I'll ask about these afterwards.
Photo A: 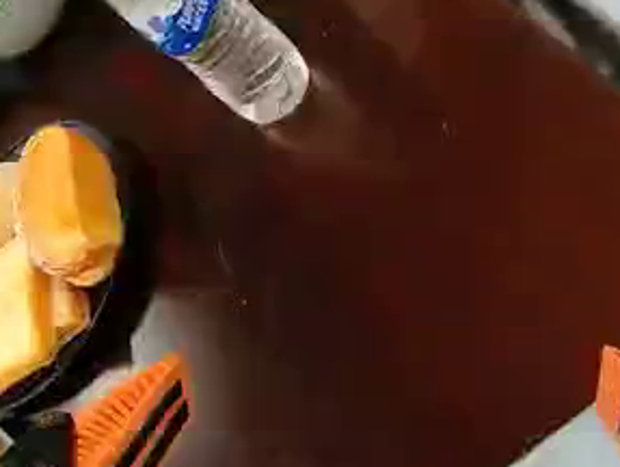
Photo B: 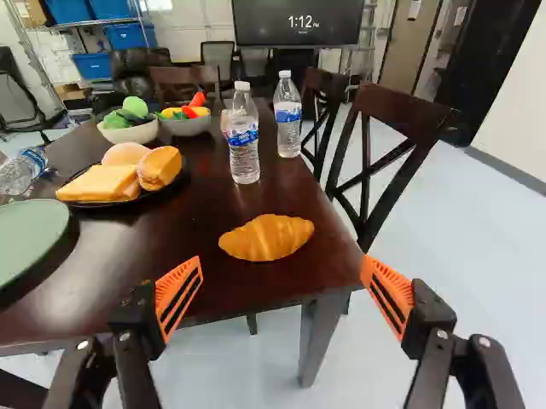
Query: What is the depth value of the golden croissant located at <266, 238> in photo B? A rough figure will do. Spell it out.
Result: twenty-eight centimetres
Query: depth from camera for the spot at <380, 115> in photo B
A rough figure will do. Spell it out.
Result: sixty centimetres
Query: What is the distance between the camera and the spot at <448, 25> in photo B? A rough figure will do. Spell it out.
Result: three hundred ninety-three centimetres
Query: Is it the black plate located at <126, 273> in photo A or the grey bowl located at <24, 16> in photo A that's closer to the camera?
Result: the black plate
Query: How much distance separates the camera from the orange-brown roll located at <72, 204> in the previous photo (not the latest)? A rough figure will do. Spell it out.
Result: forty-one centimetres
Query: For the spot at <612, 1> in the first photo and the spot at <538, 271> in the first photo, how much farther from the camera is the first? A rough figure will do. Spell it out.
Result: seventy-one centimetres
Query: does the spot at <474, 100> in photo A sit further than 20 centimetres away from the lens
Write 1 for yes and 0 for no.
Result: 1
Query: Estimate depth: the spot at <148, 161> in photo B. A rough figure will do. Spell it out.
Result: forty-two centimetres
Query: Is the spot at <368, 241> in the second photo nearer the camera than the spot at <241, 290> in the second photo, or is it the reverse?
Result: the spot at <241, 290> in the second photo
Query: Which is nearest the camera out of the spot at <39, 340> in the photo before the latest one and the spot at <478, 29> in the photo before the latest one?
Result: the spot at <478, 29> in the photo before the latest one
